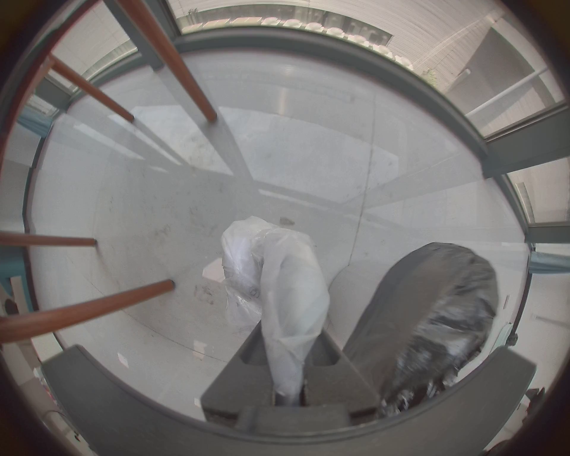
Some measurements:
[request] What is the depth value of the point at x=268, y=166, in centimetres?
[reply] Estimated at 33.0 centimeters.
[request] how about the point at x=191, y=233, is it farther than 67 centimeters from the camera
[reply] No.
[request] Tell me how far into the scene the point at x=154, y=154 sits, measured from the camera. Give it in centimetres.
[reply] It's about 31.8 centimeters away.
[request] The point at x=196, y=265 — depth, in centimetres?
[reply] About 32.3 centimeters.
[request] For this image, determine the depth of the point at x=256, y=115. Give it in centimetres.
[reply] Close to 32.8 centimeters.
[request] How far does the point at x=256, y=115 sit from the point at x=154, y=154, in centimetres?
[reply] ~29.7 centimeters
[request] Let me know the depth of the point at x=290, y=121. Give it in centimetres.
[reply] 33.2 centimeters.
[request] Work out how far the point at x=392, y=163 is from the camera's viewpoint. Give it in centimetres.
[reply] I'd say 34.3 centimeters.
